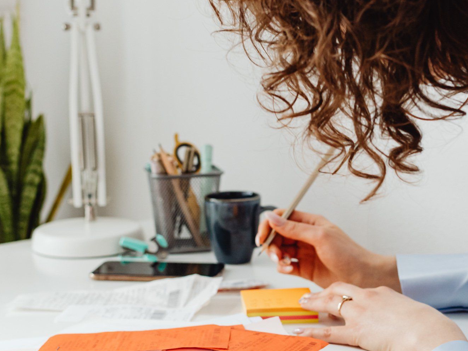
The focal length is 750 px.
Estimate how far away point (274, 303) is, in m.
0.954
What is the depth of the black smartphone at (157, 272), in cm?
116.2
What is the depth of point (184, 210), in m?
1.330
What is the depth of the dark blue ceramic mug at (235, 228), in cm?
121.7
